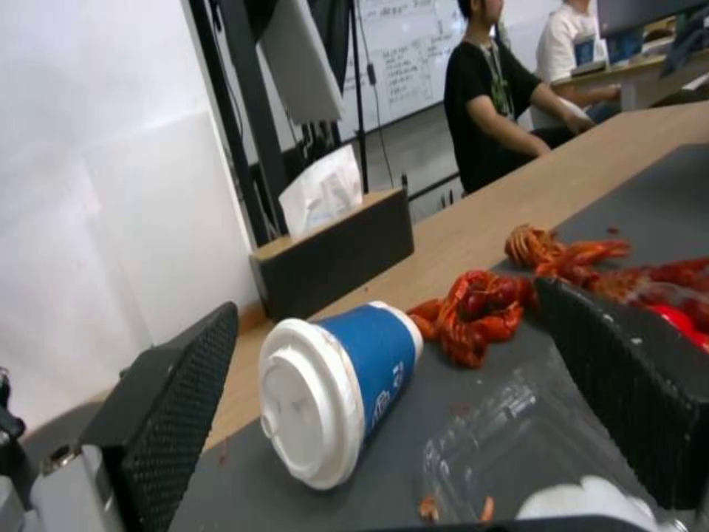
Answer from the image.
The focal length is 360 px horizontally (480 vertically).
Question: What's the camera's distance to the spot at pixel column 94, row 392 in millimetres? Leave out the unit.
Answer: 496

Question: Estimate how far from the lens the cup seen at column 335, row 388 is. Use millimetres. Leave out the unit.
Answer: 213

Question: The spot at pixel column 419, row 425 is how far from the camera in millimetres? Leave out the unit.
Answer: 267

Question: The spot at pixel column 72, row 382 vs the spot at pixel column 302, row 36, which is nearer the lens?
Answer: spot at pixel column 72, row 382

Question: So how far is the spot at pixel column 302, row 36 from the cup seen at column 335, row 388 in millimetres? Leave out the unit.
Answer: 1019

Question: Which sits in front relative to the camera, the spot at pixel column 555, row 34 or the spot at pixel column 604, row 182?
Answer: spot at pixel column 604, row 182

